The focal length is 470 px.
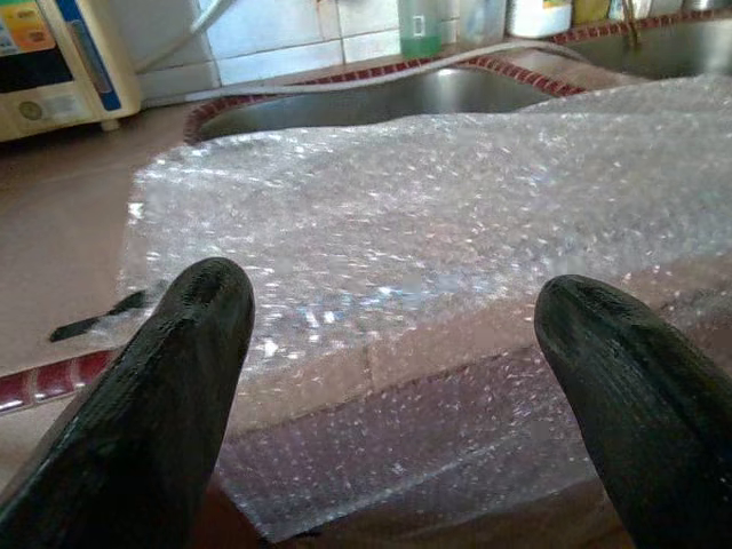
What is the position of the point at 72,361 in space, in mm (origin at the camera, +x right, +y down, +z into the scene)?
(-151, 45, 234)

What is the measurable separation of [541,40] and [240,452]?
735mm

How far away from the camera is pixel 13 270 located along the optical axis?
314mm

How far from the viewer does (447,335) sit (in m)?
0.246

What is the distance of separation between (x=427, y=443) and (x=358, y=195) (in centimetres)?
17.4

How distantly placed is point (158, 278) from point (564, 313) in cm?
21.4

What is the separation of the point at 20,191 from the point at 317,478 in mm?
379

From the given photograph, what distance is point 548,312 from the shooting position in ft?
0.325

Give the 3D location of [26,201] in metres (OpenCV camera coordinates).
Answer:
(-0.304, -0.064, 0.409)

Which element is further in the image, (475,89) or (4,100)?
(475,89)

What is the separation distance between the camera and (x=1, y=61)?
0.462 meters

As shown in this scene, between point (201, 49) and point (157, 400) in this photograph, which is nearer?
point (157, 400)

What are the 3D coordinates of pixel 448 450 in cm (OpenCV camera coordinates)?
(5.8, 12.8, 33.6)

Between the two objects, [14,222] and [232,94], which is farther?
[232,94]

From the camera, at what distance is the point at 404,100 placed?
67.9 centimetres

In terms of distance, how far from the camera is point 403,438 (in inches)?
11.92

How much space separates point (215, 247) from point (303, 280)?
0.054 meters

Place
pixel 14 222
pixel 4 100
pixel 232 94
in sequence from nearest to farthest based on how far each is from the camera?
pixel 14 222 < pixel 4 100 < pixel 232 94

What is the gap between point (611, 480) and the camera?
0.076 metres

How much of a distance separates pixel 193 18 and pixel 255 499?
2.027 feet

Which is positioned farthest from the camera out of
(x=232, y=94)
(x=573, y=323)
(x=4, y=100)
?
(x=232, y=94)

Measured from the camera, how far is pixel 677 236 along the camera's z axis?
26.3 cm

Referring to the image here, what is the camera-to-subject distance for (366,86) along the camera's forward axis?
651 millimetres
